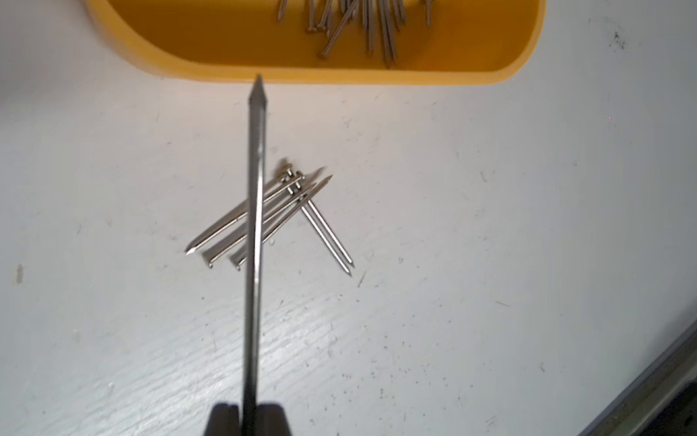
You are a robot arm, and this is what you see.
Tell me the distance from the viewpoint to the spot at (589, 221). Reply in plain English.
The spot at (589, 221) has a depth from the camera of 425 mm.
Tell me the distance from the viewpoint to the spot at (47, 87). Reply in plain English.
The spot at (47, 87) has a depth from the camera of 173 mm.
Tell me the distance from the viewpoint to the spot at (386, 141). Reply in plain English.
The spot at (386, 141) has a depth from the camera of 290 mm.
